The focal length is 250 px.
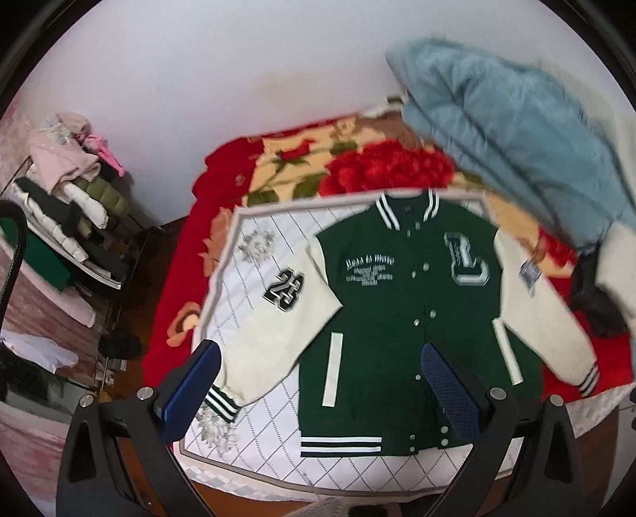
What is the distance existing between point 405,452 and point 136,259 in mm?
1906

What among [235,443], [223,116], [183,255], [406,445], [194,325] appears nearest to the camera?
[406,445]

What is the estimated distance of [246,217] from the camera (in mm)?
775

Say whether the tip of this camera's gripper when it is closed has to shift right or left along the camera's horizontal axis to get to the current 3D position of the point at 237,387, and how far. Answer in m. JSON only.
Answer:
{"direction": "left", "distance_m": 0.182}

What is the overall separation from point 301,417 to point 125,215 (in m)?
1.439

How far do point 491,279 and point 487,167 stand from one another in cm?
36.8

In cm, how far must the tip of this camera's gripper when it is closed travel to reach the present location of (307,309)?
41.2

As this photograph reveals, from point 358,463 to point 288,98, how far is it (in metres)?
1.342

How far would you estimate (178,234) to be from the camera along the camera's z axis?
59.58 inches

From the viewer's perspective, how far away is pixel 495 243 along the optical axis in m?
0.482

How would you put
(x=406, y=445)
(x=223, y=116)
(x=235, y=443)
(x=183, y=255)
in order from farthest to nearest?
(x=223, y=116), (x=183, y=255), (x=235, y=443), (x=406, y=445)

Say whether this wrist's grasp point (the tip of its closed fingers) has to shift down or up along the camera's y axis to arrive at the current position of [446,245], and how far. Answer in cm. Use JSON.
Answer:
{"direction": "up", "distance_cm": 9.0}

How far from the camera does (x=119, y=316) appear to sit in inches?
47.40

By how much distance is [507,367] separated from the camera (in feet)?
1.148

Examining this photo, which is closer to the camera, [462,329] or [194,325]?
[462,329]

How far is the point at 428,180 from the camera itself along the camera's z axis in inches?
26.53

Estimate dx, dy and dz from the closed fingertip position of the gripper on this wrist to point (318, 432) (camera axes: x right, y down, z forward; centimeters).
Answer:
(-0.1, 27.0, 25.1)

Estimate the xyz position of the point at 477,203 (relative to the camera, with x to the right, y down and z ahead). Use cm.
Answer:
(46.7, -19.4, 59.0)

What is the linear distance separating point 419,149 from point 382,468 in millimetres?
948

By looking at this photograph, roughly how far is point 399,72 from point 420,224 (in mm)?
668

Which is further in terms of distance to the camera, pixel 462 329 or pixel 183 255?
pixel 183 255

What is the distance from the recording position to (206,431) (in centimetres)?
42.8

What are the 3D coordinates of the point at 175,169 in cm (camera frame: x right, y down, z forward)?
(-88.8, -61.4, 122.5)

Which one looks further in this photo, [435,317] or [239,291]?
[239,291]

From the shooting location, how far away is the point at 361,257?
0.582 m

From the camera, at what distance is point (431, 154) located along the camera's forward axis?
2.406ft

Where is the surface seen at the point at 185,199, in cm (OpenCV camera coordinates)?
(-91.5, -47.4, 143.4)
